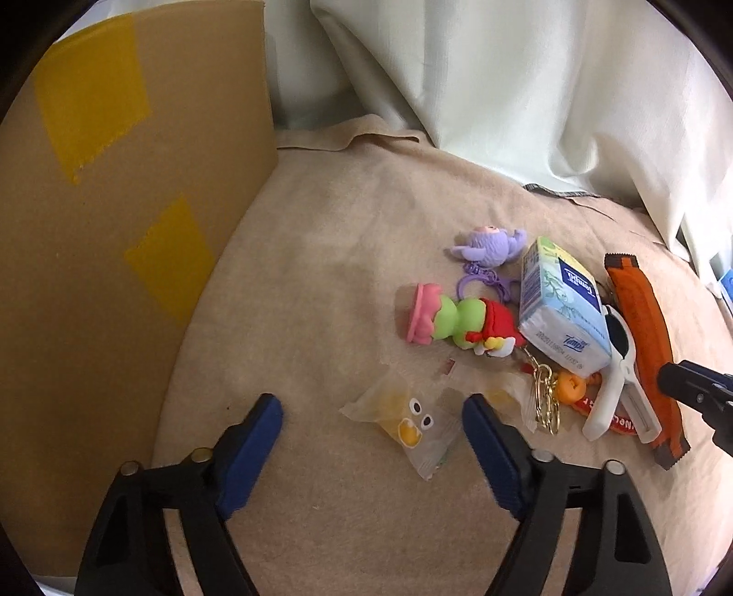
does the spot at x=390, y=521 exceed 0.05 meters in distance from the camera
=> yes
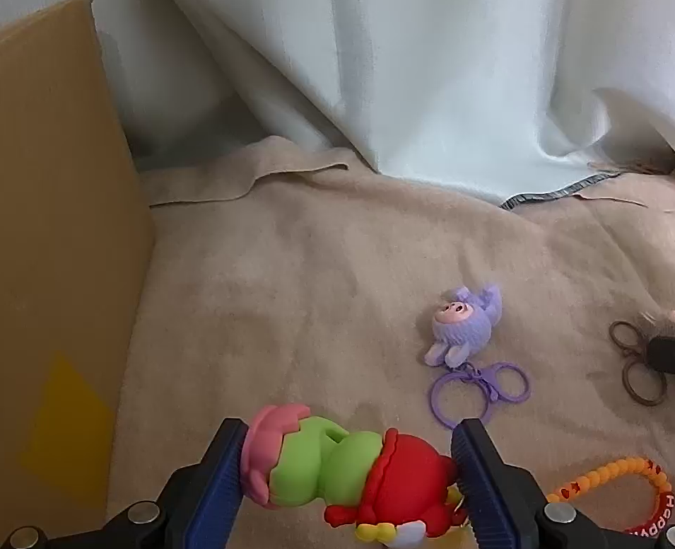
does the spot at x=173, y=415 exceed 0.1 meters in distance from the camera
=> yes
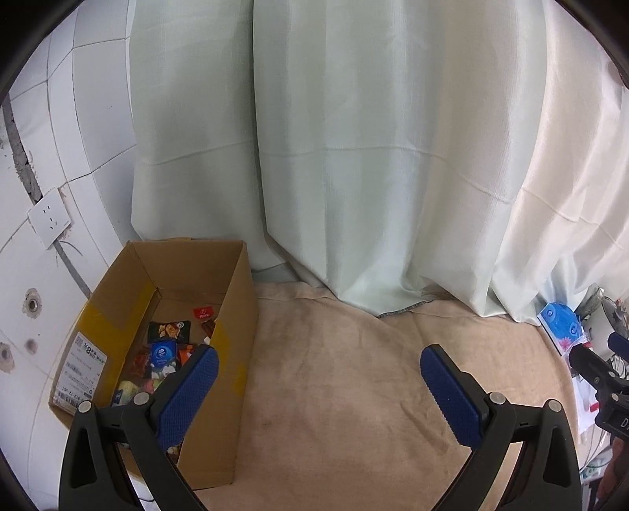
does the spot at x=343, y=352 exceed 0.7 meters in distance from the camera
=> no
